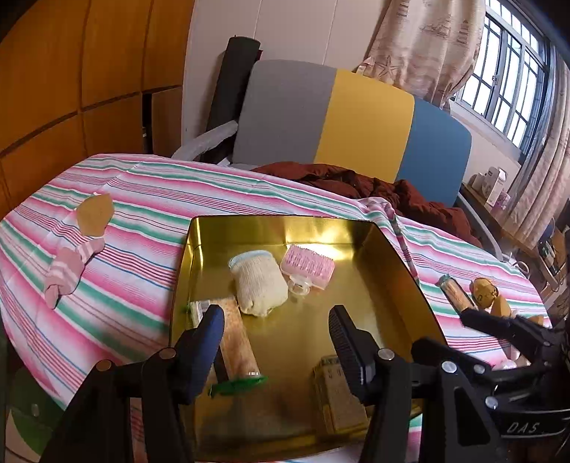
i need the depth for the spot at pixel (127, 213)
approx. 13.6 inches

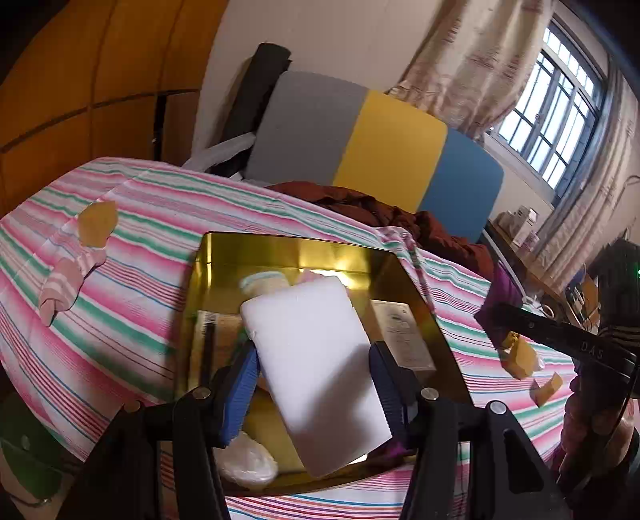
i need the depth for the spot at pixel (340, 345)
approx. 4.7 inches

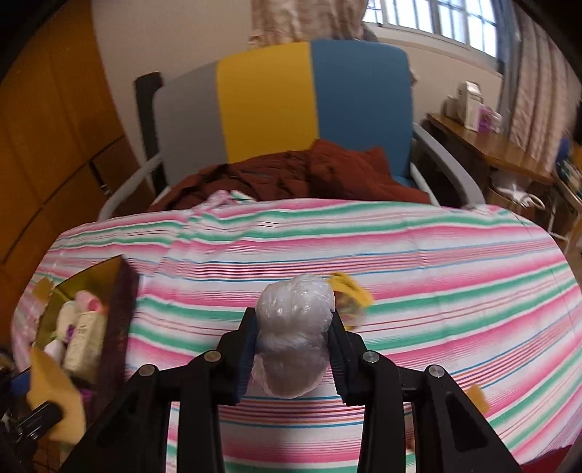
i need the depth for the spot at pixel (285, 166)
approx. 26.9 inches

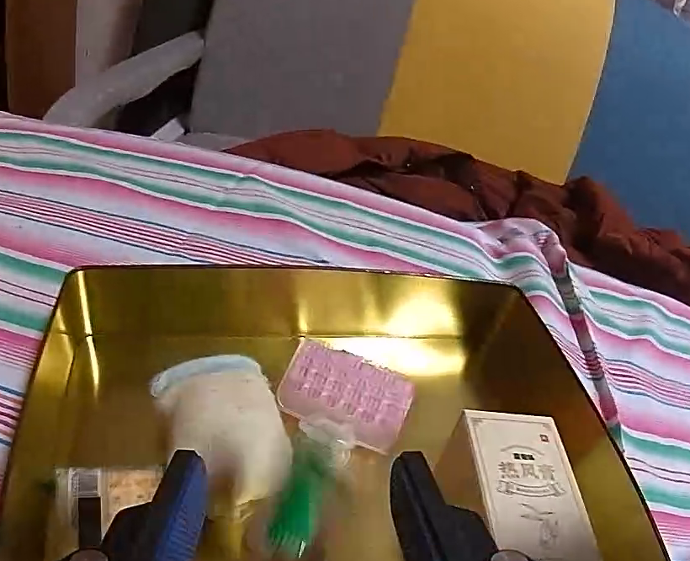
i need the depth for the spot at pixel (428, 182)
approx. 27.7 inches

